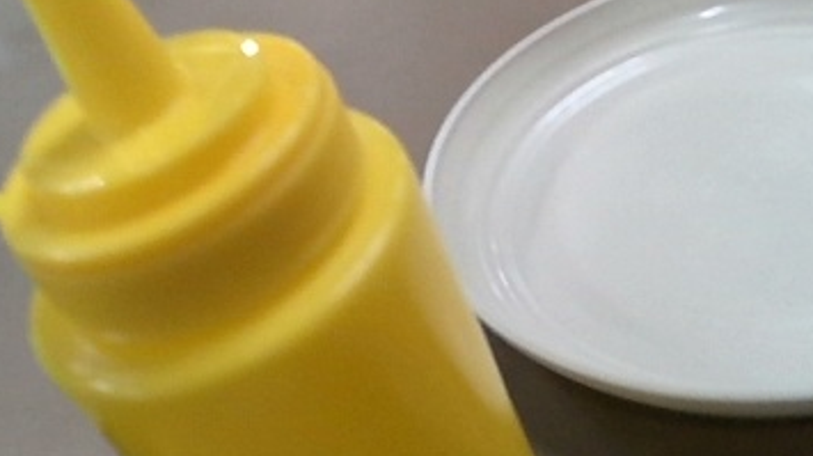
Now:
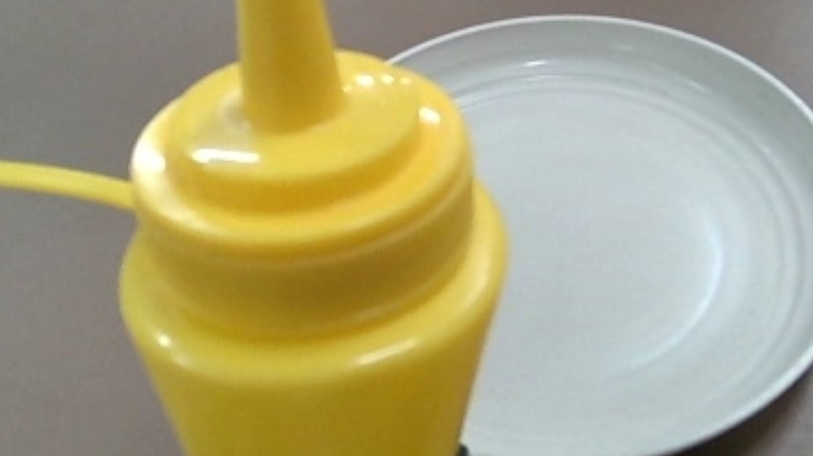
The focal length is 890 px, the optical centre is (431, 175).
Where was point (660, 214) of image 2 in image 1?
out of view
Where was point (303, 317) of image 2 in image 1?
moved
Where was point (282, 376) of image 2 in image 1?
moved
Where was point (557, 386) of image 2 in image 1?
out of view
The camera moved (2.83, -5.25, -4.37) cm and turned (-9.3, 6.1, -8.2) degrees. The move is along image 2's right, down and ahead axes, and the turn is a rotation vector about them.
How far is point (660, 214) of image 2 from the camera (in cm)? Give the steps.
Match in image 1: out of view, so can't triangulate
Estimated depth ≈ 32.0 cm
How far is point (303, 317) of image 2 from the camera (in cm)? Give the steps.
Match in image 1: it moved, so can't triangulate
Estimated depth ≈ 8.0 cm
